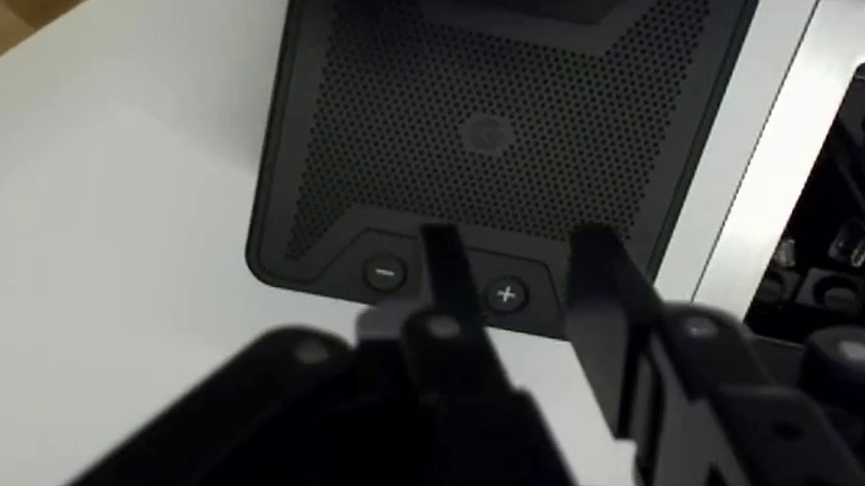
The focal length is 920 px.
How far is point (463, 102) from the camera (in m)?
0.243
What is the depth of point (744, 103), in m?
0.325
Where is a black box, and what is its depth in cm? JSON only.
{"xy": [499, 95], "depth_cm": 24.4}
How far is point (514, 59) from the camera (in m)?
0.241
